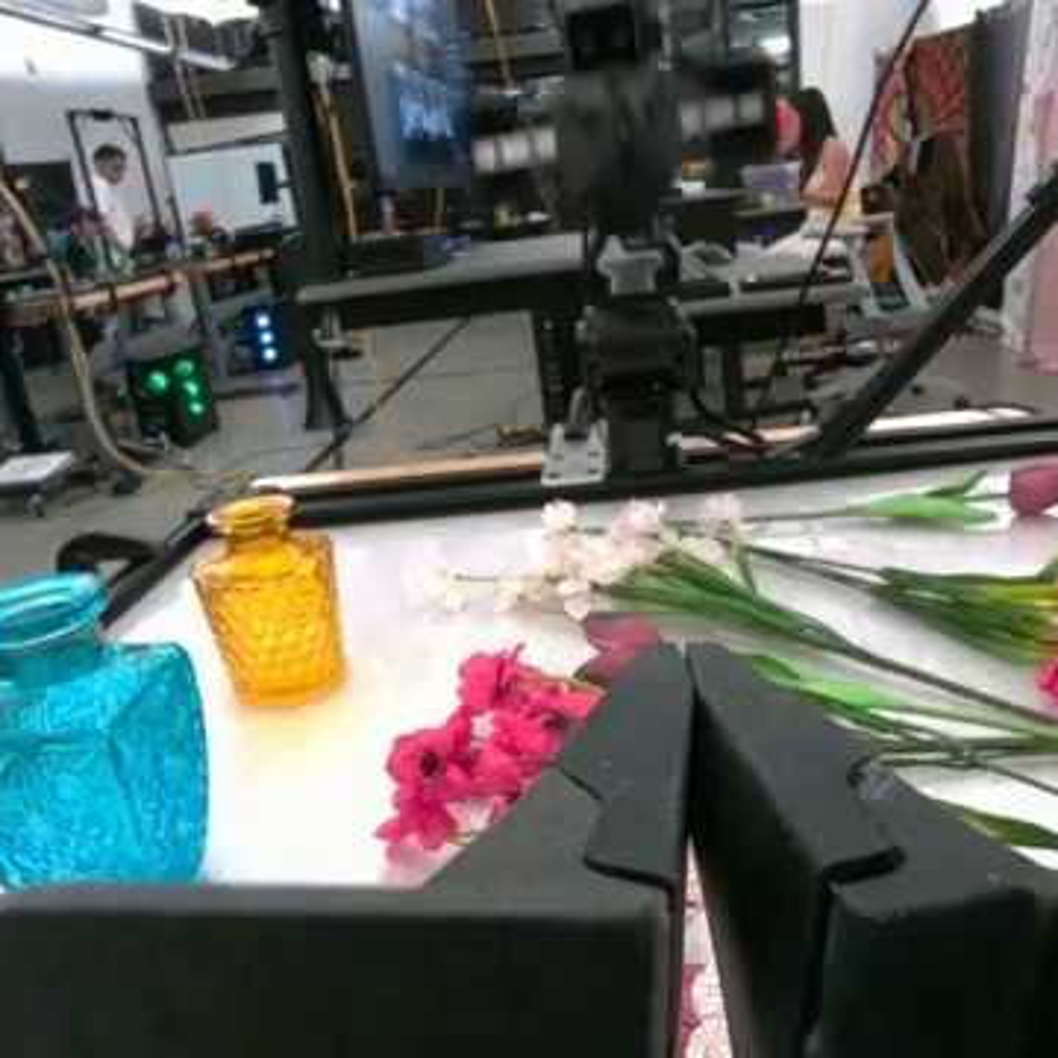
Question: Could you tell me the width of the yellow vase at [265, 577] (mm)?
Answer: The yellow vase at [265, 577]: about 67 millimetres.

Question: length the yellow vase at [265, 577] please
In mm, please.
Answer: Roughly 113 millimetres.

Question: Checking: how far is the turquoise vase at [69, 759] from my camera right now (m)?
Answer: Estimated at 0.317 metres.

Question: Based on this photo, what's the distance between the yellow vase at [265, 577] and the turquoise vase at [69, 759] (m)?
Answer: approx 0.187 metres

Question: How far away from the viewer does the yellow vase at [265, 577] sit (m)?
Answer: I'd say 0.496 metres.

